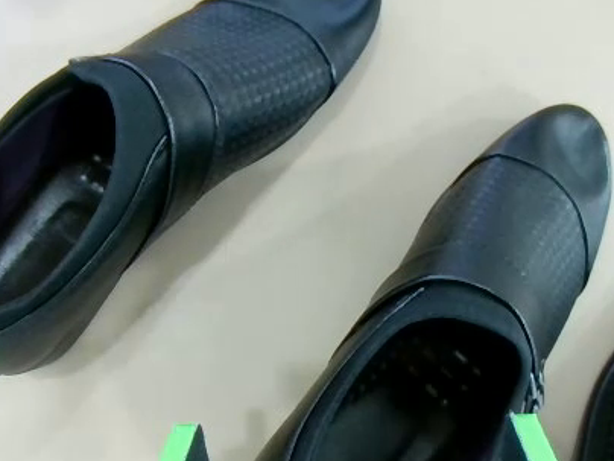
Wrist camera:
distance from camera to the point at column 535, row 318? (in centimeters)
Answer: 19.8 cm.
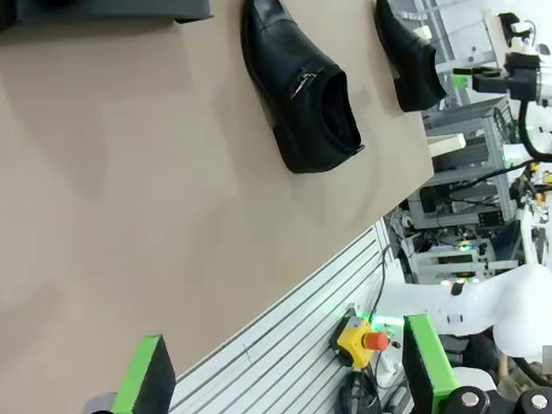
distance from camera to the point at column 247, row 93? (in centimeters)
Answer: 55.3 cm.
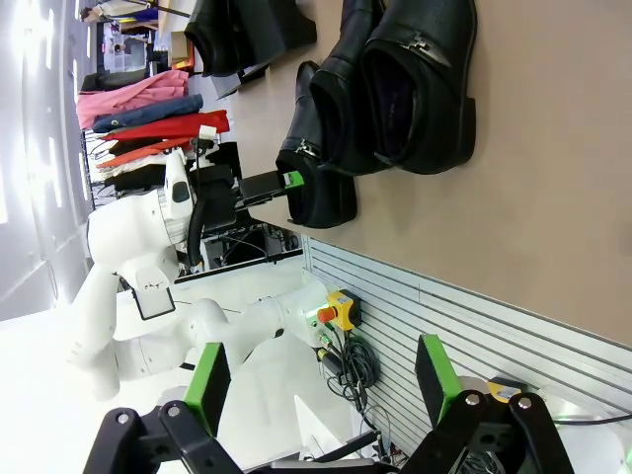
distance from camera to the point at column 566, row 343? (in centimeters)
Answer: 39.8 cm.
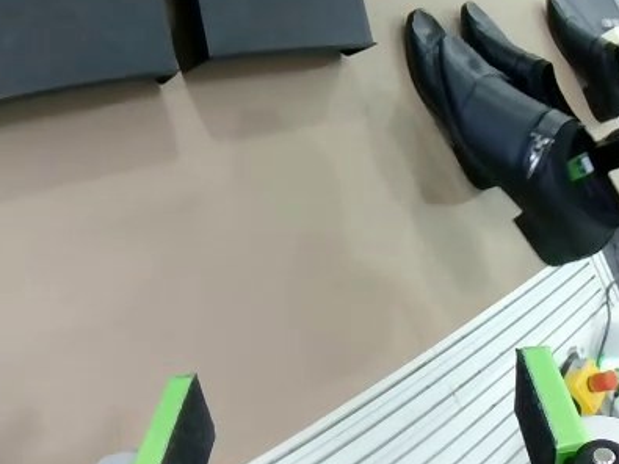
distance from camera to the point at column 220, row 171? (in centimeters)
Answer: 55.8 cm.
